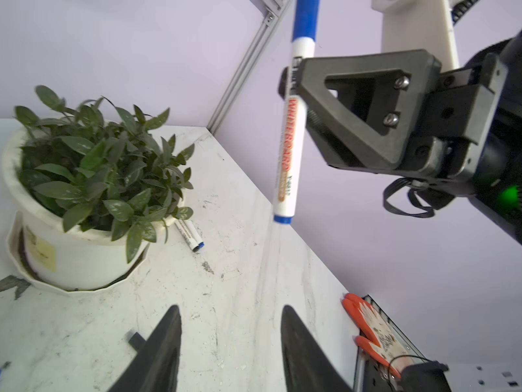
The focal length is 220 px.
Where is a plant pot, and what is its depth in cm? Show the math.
Pixel: (77, 260)
Edge pixels: (2, 172), (108, 284)
Span in the image = √((108 - 2)² + (284 - 172)²) = 154 px
Physical span ≈ 15.8 cm
Distance from the camera = focal length · physical span / span in the image = 220 · 15.8 / 154 = 22.6 cm
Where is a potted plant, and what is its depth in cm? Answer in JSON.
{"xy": [90, 208], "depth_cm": 16.5}
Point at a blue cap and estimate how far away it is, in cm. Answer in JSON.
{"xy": [283, 219], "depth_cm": 13.8}
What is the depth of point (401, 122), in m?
0.130
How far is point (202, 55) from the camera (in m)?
0.572
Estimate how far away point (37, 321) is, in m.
0.235
